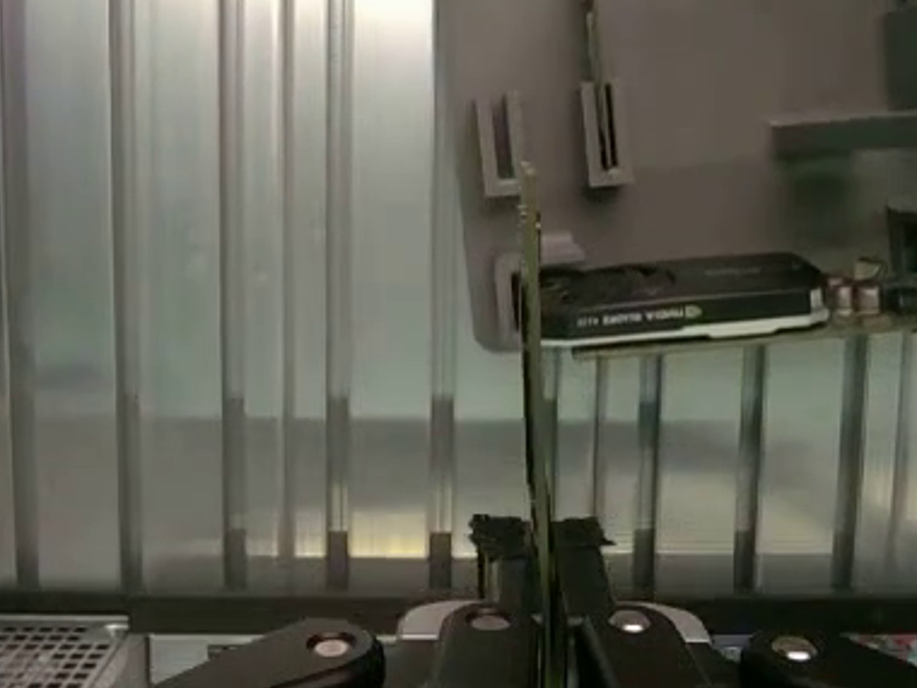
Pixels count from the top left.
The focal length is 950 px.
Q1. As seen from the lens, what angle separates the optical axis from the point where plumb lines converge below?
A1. 11°

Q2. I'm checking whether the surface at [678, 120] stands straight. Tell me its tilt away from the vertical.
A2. 89°

